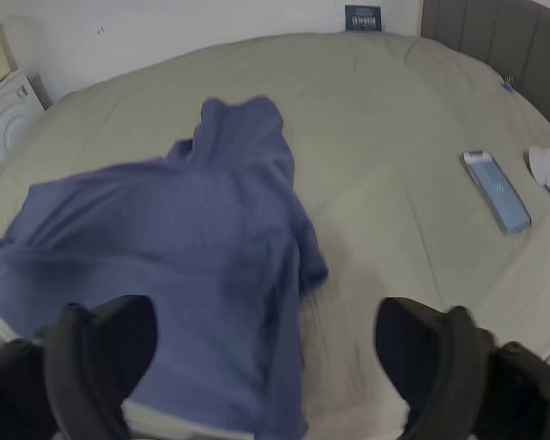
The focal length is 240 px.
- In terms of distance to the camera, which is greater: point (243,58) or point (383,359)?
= point (243,58)
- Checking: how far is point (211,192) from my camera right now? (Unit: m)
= 0.295
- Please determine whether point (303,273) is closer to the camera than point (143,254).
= Yes.
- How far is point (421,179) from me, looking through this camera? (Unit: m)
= 0.274
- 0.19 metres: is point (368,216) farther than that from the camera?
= Yes.
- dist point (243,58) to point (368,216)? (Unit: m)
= 0.637
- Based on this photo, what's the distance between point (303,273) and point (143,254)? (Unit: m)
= 0.190
